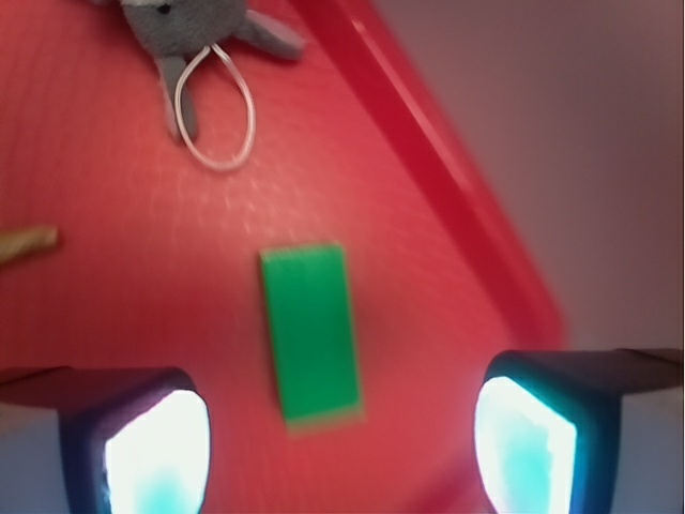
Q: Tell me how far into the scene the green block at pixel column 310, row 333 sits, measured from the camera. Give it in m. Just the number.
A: 0.143
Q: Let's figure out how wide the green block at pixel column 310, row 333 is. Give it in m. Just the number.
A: 0.034
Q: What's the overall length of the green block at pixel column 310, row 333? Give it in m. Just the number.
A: 0.075
